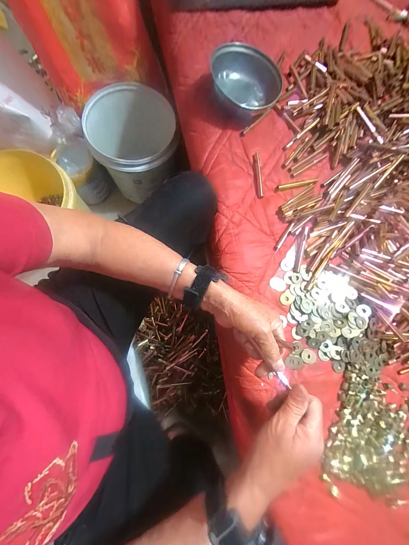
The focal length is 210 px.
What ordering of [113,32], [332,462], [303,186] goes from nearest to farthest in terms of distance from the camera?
[332,462]
[303,186]
[113,32]

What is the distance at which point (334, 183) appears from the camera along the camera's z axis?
420 mm

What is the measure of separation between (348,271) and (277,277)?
0.442 ft

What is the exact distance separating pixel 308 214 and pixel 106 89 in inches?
26.50

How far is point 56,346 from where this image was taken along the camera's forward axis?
9.36 inches

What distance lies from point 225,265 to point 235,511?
11.97 inches

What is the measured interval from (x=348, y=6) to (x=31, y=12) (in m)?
0.805

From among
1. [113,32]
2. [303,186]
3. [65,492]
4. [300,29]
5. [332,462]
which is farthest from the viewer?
[113,32]

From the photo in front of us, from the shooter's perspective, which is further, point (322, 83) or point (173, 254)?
point (322, 83)

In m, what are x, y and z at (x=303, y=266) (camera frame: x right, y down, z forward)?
(0.183, -0.010, 0.390)

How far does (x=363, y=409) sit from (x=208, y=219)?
1.345ft

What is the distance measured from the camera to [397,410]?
359mm

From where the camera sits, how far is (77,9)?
511 mm

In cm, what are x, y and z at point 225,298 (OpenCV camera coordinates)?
(2.8, 3.4, 27.7)

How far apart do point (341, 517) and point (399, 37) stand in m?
0.978

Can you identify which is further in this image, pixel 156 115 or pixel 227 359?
pixel 156 115

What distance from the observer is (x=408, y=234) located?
397 millimetres

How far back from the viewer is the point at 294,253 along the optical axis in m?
0.394

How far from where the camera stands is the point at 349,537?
12.62 inches

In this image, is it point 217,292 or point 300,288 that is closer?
point 217,292

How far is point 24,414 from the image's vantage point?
19.1cm

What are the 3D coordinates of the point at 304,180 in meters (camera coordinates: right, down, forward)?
(0.200, -0.184, 0.423)

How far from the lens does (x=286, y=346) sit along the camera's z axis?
0.270 m
